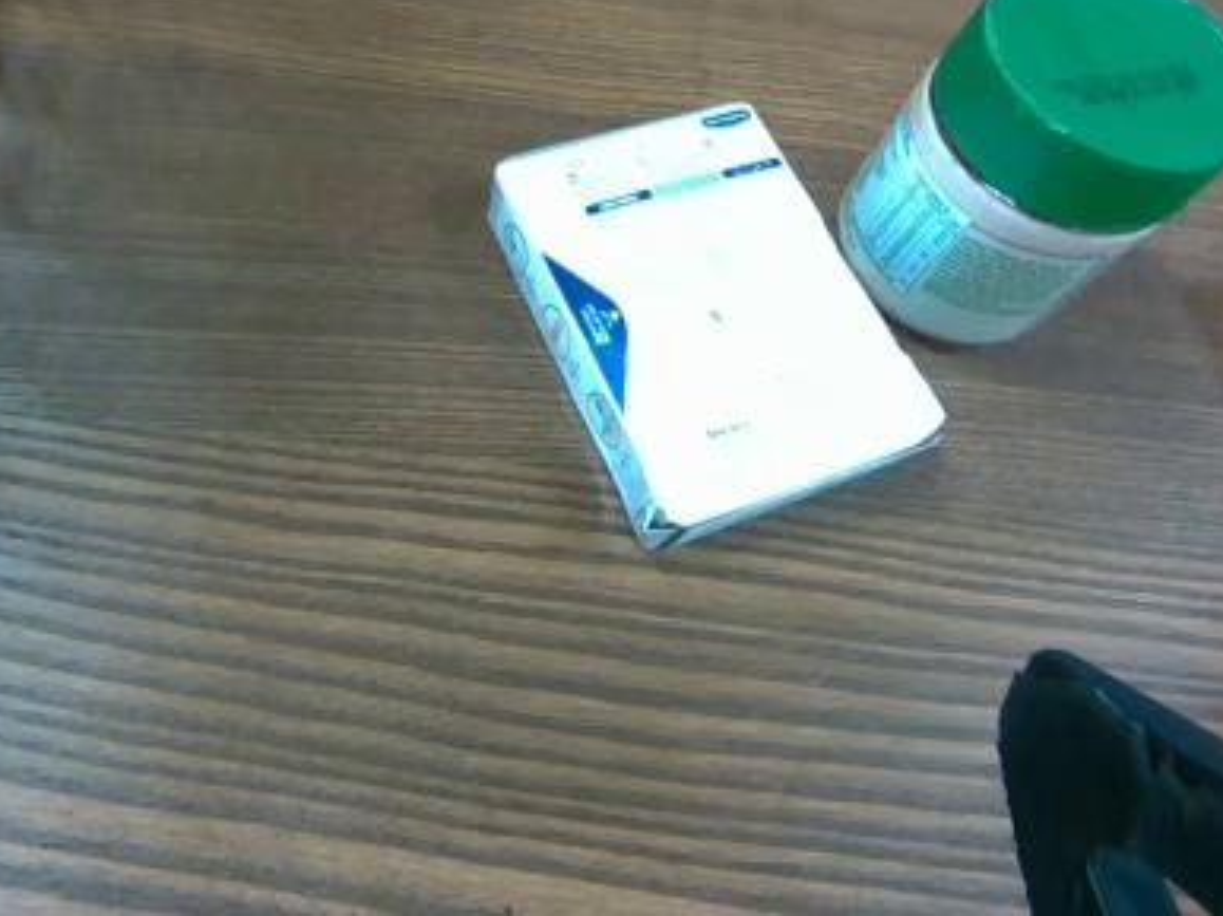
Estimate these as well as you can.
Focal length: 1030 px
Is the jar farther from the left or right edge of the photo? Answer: left
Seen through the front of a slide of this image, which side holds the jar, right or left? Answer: right
